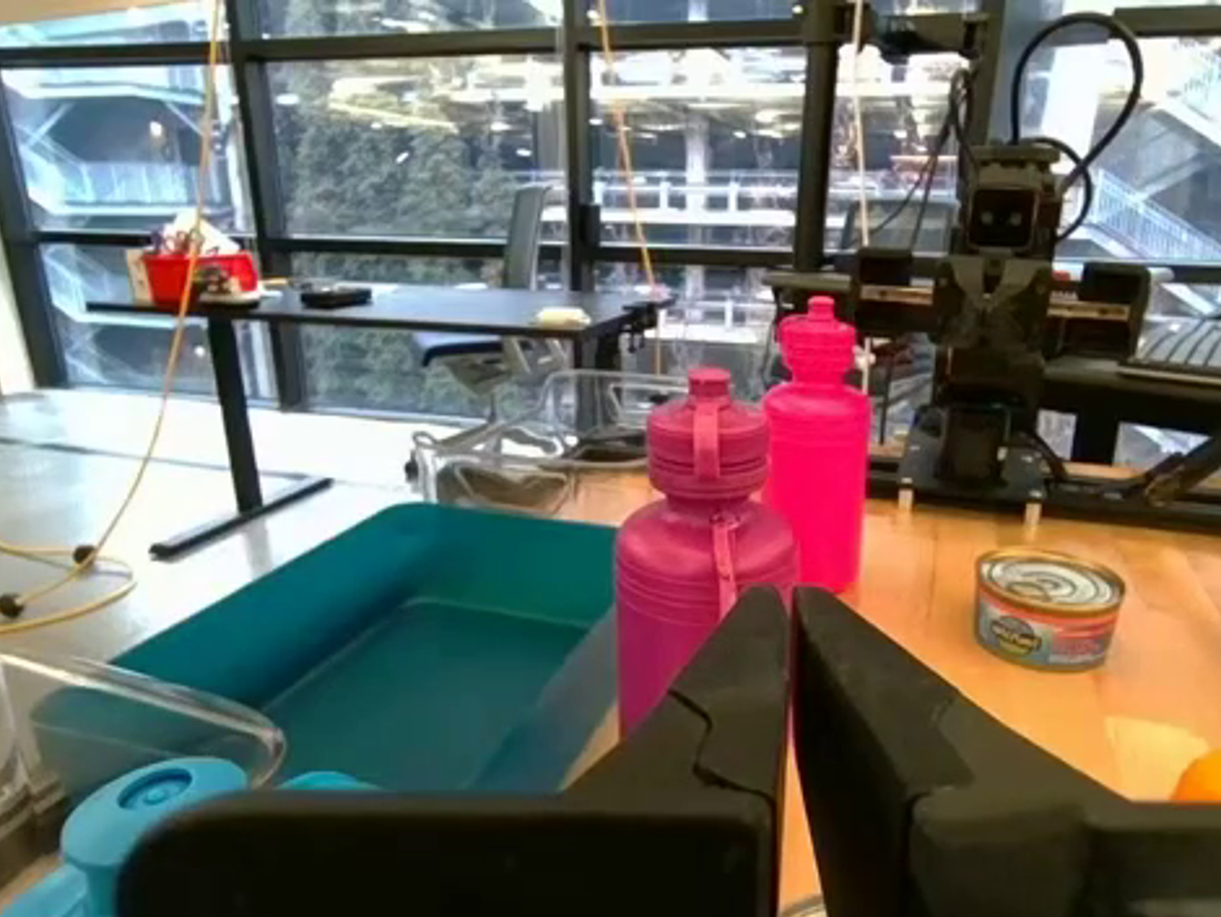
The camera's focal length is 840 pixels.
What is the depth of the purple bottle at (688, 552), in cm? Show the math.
Actual span ≈ 7.0 cm
Endpoints: (619, 552), (798, 552)
Span in pixels = 798 − 619 = 179 px
Distance from the camera = focal length × actual span ÷ span in pixels = 840 × 7.0 ÷ 179 = 32.8 cm
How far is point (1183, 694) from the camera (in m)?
0.466
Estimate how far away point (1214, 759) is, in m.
0.312
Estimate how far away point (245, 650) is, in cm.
43.0
